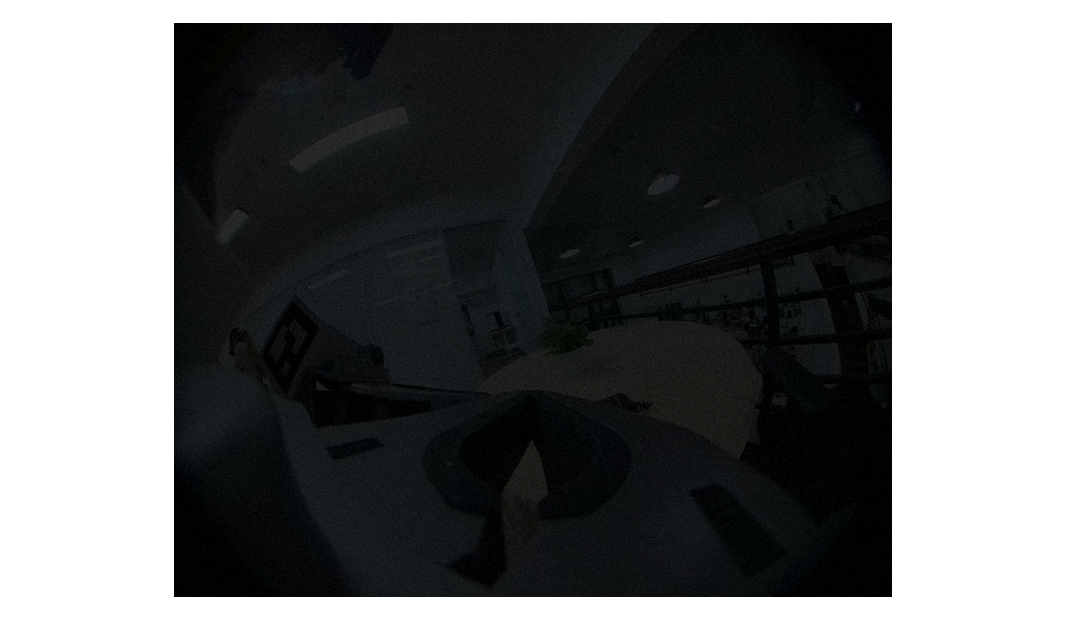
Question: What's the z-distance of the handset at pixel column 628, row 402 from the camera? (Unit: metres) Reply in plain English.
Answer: 0.25 m or so.

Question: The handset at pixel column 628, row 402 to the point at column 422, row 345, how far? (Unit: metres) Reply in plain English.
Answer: Best guess: 2.03 m.

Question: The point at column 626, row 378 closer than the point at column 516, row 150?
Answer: yep

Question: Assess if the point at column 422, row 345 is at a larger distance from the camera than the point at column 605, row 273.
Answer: nope

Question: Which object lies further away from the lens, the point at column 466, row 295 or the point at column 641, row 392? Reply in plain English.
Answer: Farther: the point at column 466, row 295

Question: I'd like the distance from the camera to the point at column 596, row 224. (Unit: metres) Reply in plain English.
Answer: About 4.84 m from the camera.

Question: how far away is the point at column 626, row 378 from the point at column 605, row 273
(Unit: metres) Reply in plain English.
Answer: About 6.99 m, straight-line.

